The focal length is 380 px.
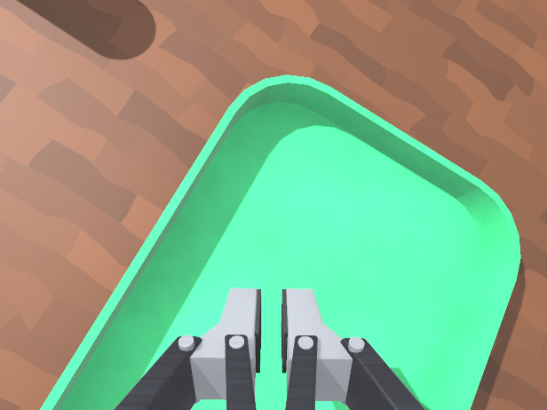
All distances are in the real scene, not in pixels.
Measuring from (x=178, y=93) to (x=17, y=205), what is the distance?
104 mm

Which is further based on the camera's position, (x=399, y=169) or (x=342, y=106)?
(x=399, y=169)

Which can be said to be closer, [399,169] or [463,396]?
[463,396]

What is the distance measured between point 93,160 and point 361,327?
178 millimetres

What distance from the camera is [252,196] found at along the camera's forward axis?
218 millimetres

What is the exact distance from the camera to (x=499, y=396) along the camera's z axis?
23.2cm

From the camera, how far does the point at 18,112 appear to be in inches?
7.96

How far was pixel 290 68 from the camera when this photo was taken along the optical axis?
9.39 inches

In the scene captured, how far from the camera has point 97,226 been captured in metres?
0.201

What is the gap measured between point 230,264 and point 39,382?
0.109 meters

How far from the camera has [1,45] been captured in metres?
0.206

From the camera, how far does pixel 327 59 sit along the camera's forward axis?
245 millimetres

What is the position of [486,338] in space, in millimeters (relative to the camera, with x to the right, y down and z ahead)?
(116, 73, 207)

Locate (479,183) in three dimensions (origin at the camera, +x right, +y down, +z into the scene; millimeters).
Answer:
(120, -13, 220)

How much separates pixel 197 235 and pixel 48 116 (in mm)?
104

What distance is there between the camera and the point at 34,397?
18.3 centimetres
